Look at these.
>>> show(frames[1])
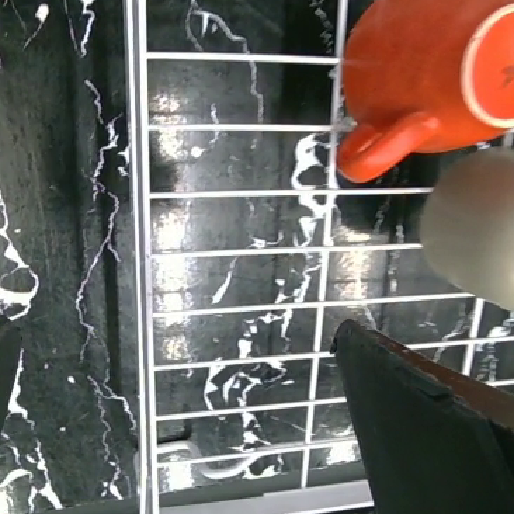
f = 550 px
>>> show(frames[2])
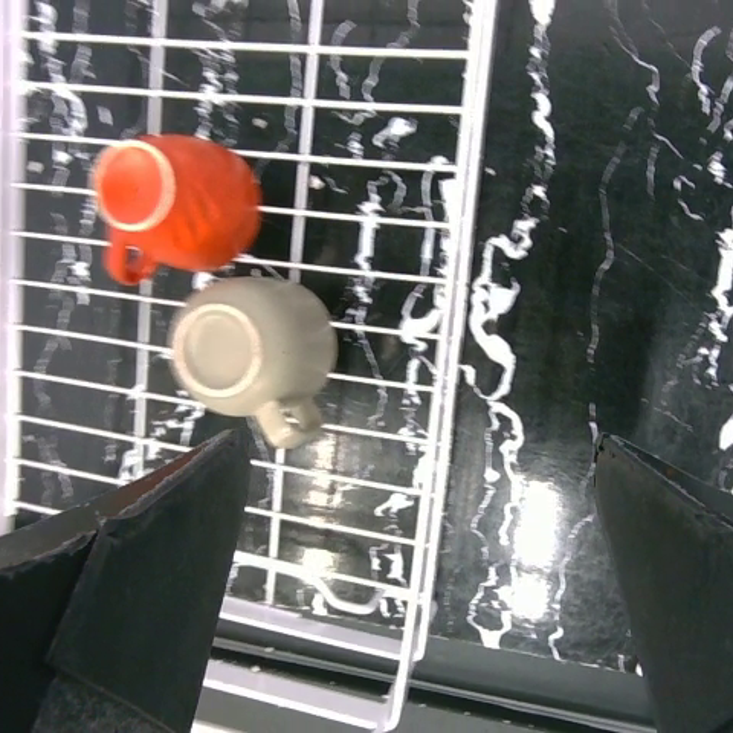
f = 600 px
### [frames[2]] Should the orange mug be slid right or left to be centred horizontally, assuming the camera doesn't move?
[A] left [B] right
B

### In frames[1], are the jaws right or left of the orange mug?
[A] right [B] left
B

